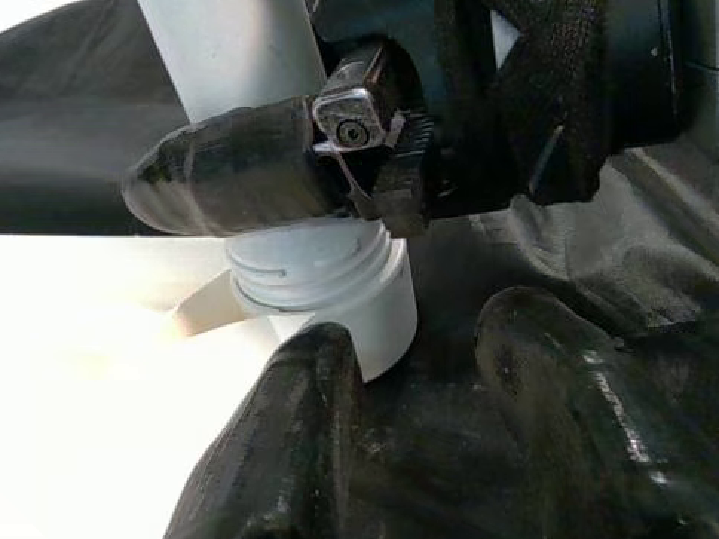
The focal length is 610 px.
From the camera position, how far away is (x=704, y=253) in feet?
0.63

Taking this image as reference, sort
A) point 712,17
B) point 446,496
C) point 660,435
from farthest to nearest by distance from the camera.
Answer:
point 446,496, point 712,17, point 660,435

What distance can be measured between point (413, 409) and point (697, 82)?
113 millimetres

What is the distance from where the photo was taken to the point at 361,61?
0.11 meters

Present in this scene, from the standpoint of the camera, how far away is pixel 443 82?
0.10 meters

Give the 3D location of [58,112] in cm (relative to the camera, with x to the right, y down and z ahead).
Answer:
(-20.1, -10.5, 40.3)

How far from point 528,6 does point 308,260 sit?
82 mm

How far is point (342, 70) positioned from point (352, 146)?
0.01 meters

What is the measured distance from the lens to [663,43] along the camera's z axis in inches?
3.70

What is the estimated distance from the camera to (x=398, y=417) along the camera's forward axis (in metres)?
0.17

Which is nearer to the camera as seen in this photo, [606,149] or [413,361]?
[606,149]

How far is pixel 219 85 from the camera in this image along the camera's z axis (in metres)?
0.13

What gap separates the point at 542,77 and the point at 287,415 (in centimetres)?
6.5

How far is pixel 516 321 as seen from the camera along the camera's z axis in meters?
0.09

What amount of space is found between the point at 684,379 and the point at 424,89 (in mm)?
112

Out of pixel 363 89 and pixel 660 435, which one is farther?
pixel 363 89

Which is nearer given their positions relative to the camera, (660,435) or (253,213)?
(660,435)

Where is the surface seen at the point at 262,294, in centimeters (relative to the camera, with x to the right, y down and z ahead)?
(-2.6, 0.7, 16.4)

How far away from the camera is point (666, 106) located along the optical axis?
0.10 m

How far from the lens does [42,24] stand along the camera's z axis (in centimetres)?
48.6

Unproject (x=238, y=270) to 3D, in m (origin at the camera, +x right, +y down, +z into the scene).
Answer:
(-0.033, 0.000, 0.166)

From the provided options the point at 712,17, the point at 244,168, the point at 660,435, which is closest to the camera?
the point at 660,435

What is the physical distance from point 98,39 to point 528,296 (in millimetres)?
464
